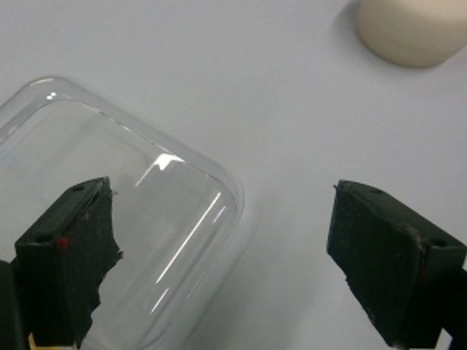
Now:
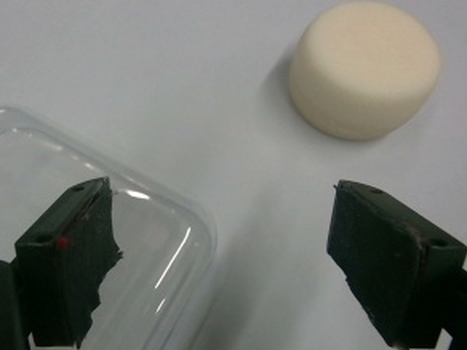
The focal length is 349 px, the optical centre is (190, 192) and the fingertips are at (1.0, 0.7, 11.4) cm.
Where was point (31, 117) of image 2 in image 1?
[78, 86]
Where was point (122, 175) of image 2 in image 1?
[158, 145]
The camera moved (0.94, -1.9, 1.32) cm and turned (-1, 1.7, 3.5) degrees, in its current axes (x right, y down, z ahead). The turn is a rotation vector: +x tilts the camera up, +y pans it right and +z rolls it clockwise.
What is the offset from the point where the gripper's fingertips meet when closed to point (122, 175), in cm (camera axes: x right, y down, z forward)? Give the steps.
In image 1: (158, 145)
Lens distortion: small
Corrected for the turn = (158, 145) rotated by (1, -1.7, -3.5) degrees = (144, 141)
Parallax in y = 141 - 175 = -34 px
Pixels from centre = 141 - 192 = -51 px
Depth = (focal length * move down - pixels from centre * move ahead) / parallax = (349 * (-1.9) - (-51) * 1.32) / (-34) = (-663.1 - (-67.32)) / (-34) = -595.78 / (-34) = 17.5 cm
Right of the camera = (x - centre x) * depth / focal length = (122 - 190) * 17.5 / 349 = -3.4 cm
Down from the camera = (y - centre y) * depth / focal length = (175 - 192) * 17.5 / 349 = -0.9 cm
Offset = (right, down, depth) - fingertips = (-3.4, -0.9, 17.5) - (1.0, 0.7, 11.4) = (-4.4, -1.6, 6.1) cm
Between the fingers? no
